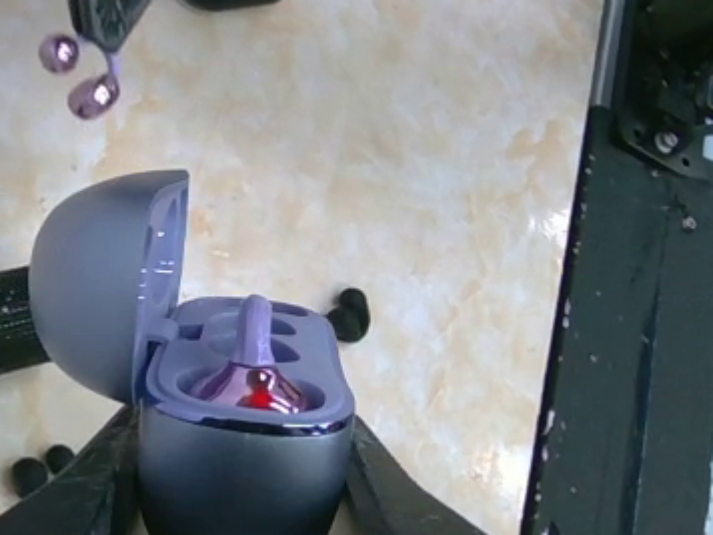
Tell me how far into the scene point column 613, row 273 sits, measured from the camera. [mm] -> 527 mm
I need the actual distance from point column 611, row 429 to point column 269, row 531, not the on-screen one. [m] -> 0.421 m
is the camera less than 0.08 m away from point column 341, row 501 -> no
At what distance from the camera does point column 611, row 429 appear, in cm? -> 49.3 cm
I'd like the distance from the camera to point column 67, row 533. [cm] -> 8.5 cm
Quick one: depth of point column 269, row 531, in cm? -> 10.3 cm
